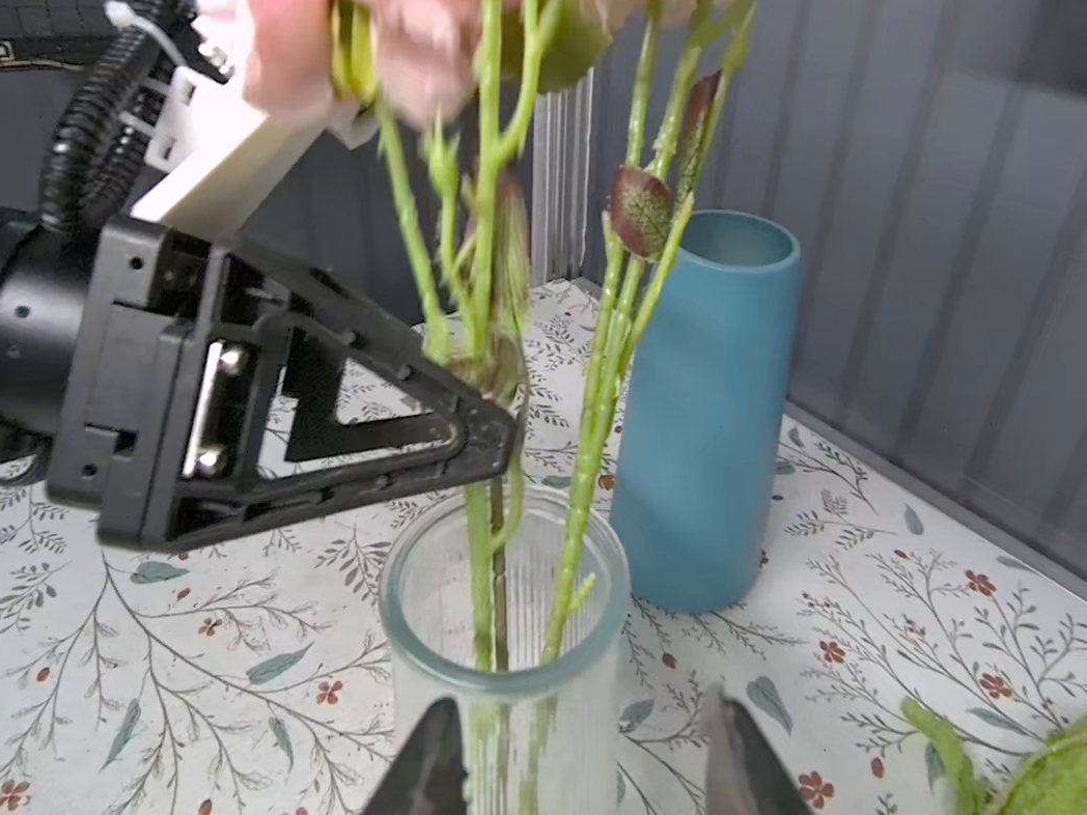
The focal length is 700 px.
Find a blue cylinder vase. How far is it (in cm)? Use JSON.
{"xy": [711, 371], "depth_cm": 34.7}
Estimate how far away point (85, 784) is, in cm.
32.9
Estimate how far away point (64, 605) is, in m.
0.409
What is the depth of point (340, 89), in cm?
13.1
